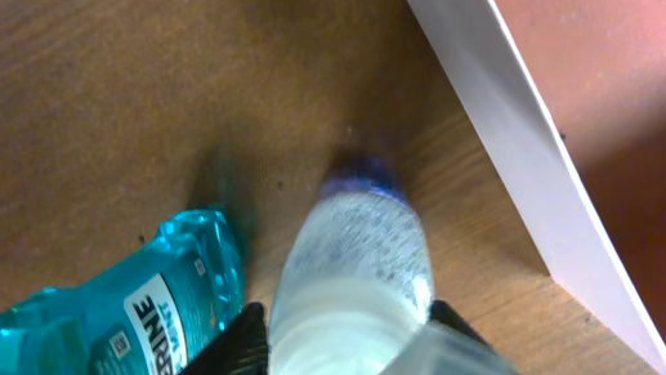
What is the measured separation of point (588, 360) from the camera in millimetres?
222

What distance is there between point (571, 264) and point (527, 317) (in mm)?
67

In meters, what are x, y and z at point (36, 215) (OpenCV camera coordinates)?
(-0.162, 0.015, 0.234)

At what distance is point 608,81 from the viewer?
19.6cm

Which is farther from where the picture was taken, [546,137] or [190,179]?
[190,179]

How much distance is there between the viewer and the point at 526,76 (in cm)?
11.2

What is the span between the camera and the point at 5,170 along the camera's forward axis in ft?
0.758

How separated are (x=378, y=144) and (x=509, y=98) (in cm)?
8.6

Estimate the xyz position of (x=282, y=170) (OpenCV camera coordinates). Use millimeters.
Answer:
(-26, -9, 217)

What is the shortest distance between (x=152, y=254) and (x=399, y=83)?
13.5cm

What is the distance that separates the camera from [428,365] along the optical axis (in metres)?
0.072

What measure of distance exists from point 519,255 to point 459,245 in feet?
0.106

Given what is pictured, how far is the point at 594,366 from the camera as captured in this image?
0.731 ft

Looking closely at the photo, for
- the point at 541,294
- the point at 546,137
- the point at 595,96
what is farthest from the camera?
the point at 541,294

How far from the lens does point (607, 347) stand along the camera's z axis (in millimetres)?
220

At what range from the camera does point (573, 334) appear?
0.723 feet

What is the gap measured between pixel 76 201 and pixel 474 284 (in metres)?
0.218

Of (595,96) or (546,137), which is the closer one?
(546,137)

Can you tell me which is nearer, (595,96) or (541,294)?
(595,96)

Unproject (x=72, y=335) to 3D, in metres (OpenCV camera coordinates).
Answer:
(-0.065, 0.037, 0.108)

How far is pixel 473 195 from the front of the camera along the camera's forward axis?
0.211 m

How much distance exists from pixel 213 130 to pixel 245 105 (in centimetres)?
2.2

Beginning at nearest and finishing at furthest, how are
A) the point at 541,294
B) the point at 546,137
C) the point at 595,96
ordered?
1. the point at 546,137
2. the point at 595,96
3. the point at 541,294
